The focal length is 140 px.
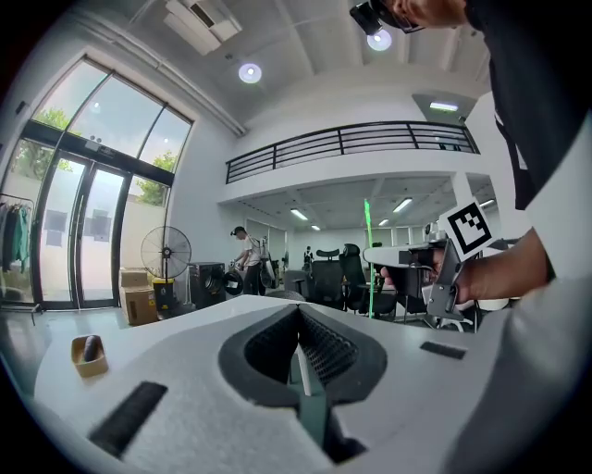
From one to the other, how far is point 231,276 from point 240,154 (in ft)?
11.506

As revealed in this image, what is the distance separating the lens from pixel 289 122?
3.174 metres

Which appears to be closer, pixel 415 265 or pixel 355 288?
pixel 415 265

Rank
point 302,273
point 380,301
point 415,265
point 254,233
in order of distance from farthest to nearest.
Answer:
1. point 254,233
2. point 302,273
3. point 380,301
4. point 415,265

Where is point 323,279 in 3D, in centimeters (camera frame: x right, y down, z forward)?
(38.0, 61.4, 190.9)

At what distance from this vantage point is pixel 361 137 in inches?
96.70

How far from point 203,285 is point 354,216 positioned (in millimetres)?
5441

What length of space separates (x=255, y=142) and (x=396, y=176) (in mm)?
3718

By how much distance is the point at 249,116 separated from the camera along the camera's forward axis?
3.706m

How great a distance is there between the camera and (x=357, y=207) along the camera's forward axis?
177.16 inches

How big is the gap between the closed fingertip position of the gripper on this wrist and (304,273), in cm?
186.8

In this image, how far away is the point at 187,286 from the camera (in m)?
2.159

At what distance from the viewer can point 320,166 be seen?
8.233ft

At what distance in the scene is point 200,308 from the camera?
7.059ft

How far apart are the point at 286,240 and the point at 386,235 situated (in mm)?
4712

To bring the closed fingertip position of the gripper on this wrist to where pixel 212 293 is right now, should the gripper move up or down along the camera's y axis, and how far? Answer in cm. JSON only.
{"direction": "down", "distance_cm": 107.6}

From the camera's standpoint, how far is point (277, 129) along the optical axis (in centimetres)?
330.6

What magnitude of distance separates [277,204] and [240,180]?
4.782ft

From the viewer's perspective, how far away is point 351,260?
69.77 inches

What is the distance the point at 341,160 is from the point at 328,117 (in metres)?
1.540

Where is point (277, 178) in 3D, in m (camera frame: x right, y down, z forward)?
(-0.393, -1.230, 2.834)

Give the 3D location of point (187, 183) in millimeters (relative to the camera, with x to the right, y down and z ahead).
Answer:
(-2520, -1205, 2634)

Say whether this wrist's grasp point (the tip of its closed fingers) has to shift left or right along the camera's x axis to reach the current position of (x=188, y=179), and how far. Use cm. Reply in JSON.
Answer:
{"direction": "left", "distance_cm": 252.4}

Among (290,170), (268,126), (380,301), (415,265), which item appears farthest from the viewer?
(268,126)

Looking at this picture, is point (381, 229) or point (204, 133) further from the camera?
point (381, 229)

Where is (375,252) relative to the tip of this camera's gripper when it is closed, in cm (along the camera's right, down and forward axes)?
(11.8, -2.7, 9.7)
